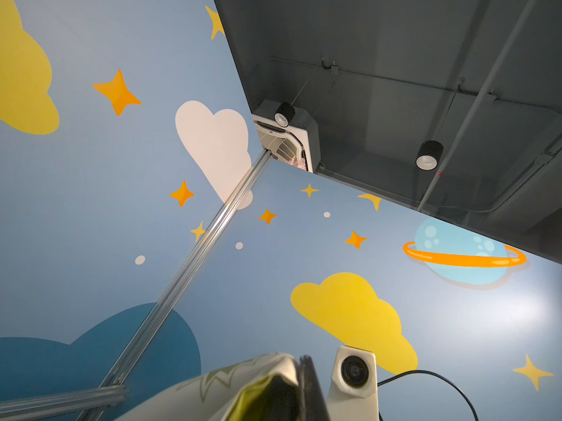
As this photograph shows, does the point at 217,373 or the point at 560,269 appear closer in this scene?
the point at 217,373

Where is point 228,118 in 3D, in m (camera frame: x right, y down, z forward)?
(-0.146, -0.239, 0.704)

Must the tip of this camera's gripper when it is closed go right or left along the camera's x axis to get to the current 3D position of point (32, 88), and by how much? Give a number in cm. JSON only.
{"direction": "left", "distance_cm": 35.7}

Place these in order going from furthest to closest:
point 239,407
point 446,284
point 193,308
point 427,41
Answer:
point 427,41
point 193,308
point 446,284
point 239,407

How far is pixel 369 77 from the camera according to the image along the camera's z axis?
223.7 centimetres

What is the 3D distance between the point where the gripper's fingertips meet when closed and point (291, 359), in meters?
0.007

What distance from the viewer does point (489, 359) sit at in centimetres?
50.0

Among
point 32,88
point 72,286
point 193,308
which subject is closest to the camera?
point 32,88

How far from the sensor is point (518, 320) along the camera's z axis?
522mm

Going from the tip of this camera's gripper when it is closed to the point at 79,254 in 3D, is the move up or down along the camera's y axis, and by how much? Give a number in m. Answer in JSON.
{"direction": "down", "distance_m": 0.026}

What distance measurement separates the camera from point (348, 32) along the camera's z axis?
2.023m

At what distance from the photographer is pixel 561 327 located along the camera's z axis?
0.499 m

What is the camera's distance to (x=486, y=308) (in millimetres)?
547

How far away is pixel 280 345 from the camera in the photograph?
0.610 metres

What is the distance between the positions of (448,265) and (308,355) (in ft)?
1.455

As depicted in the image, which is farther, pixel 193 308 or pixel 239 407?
pixel 193 308

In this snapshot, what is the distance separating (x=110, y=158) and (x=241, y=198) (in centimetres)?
40.6

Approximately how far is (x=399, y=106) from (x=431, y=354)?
7.552 feet

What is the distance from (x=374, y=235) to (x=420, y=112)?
2.079 m

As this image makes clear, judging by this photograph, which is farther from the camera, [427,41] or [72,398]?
[427,41]

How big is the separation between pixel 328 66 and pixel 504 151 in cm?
174.3

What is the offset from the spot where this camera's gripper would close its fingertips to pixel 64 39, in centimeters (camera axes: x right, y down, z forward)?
(-31.8, -29.1, 29.9)

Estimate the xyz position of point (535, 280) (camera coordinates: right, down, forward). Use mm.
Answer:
(655, 165, 553)

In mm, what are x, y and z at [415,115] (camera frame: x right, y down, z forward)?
(1303, -847, 2278)

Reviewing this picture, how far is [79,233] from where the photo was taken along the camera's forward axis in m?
0.482

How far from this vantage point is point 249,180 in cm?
85.6

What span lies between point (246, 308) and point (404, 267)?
46.4 centimetres
